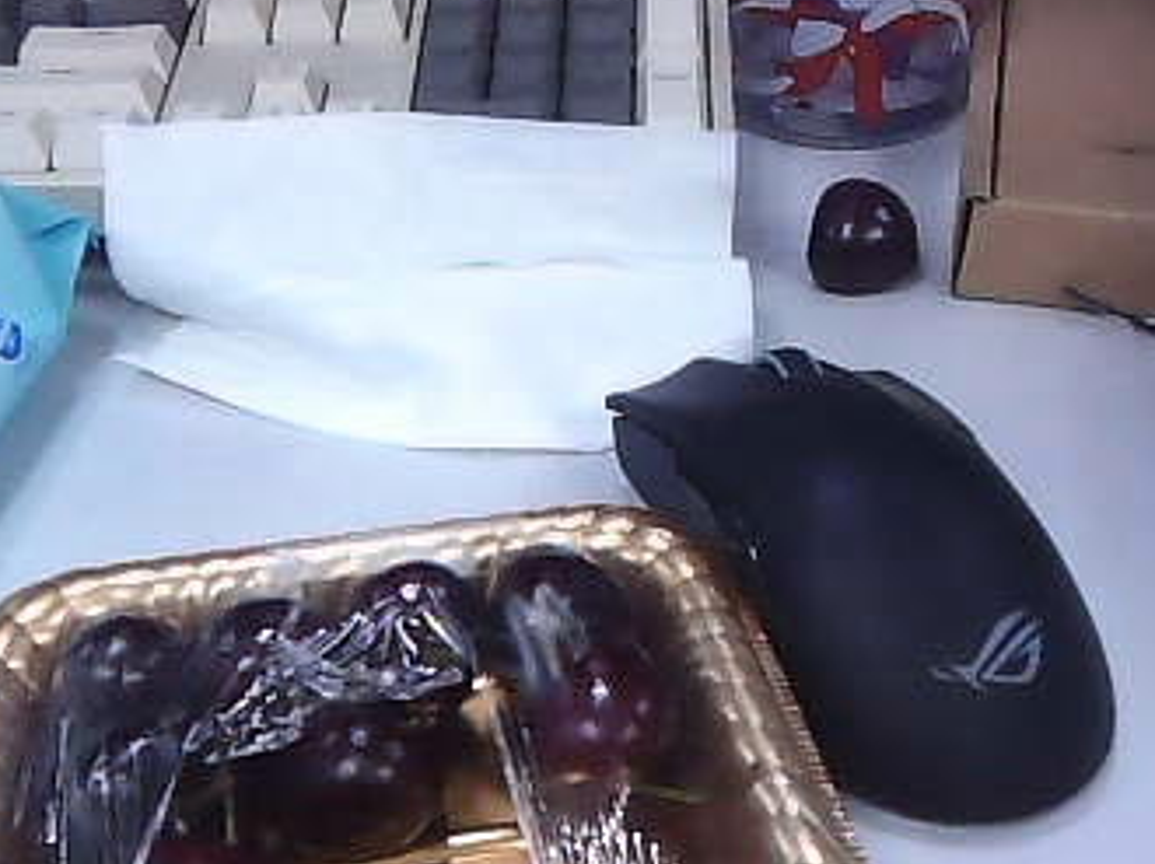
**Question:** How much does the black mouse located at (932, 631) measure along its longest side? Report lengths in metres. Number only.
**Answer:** 0.107

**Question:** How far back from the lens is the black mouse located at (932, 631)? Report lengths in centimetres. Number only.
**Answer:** 27.6

